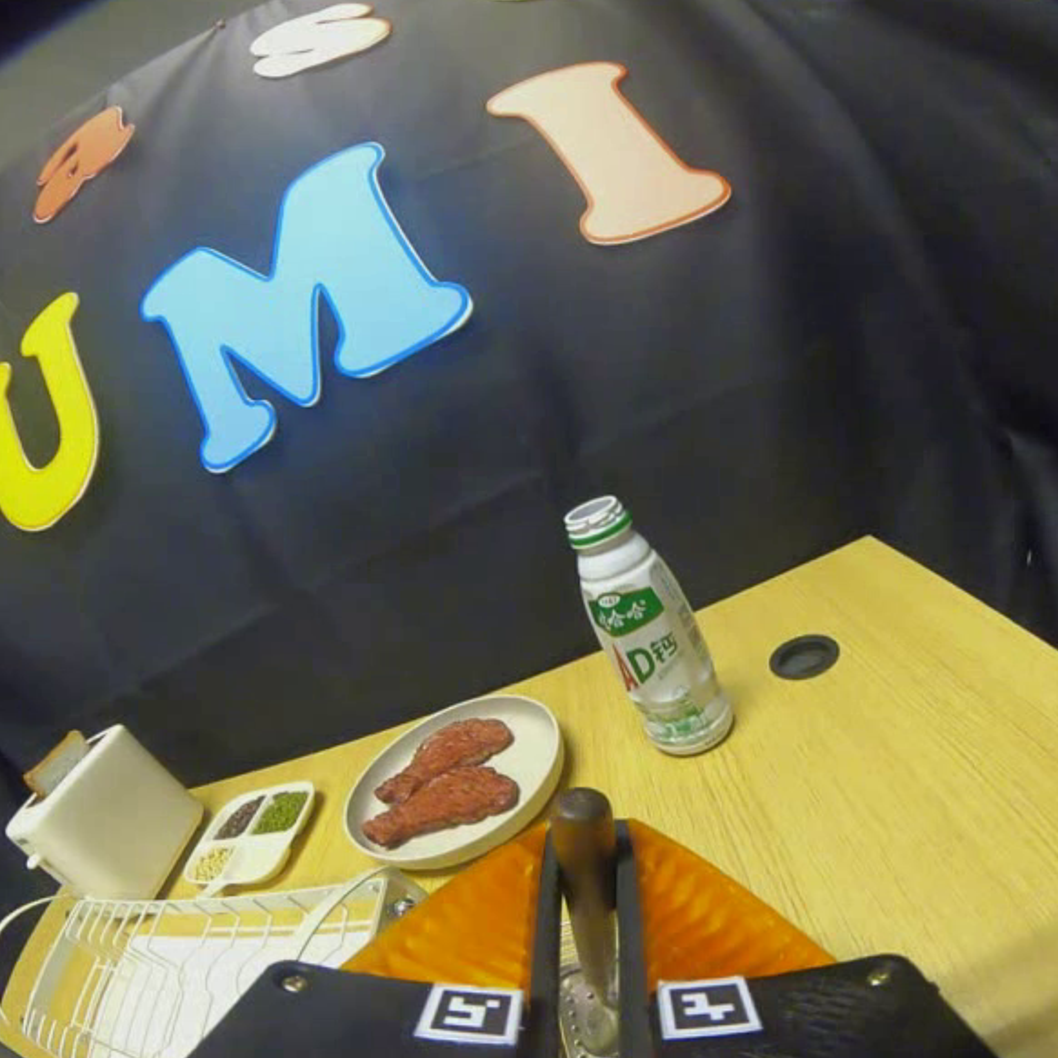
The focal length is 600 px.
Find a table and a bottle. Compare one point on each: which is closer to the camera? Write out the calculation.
Table: pixel (1011, 824), depth: about 20.9 cm
Bottle: pixel (651, 626), depth: about 32.9 cm
Comparison: 20.9 < 32.9
Answer: table
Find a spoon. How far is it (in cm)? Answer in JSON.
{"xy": [586, 906], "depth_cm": 11.9}
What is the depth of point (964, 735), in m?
0.28
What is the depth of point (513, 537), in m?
0.57
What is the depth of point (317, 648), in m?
0.60
